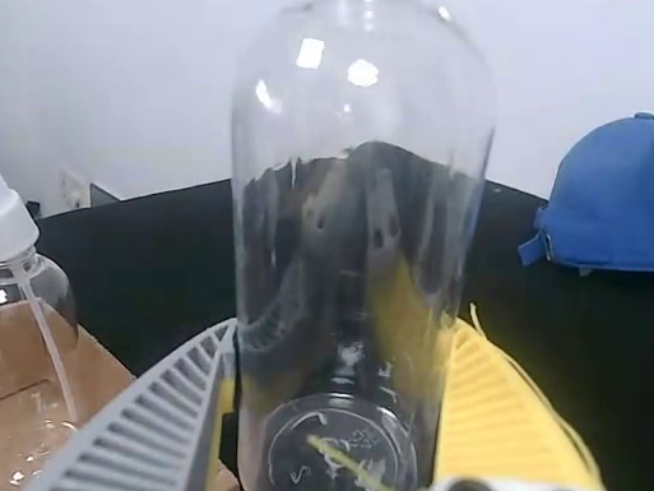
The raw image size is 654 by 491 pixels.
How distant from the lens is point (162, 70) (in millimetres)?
1157

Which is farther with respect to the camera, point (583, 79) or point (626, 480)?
point (583, 79)

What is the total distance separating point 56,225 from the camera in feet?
1.583

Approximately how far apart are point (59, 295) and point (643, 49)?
61.8cm

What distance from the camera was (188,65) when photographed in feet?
3.608

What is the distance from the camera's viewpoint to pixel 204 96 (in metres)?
1.097

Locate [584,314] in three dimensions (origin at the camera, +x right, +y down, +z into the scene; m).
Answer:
(0.191, 0.051, 0.437)

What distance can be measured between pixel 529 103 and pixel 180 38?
695mm

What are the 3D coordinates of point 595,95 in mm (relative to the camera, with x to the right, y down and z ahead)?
(296, -166, 639)

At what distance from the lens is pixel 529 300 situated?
1.470ft

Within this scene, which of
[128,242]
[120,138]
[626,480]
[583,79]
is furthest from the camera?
[120,138]

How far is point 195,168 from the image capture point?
117.6 cm

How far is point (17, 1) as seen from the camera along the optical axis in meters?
1.461

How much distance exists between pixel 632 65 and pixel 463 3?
0.698ft

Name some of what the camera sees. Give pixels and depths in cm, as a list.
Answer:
- capped bottle (7, 281): 18.1 cm
- blue cap (646, 216): 45.7 cm

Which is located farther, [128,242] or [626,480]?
[128,242]

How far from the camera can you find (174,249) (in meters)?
0.463

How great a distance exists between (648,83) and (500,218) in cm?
21.1
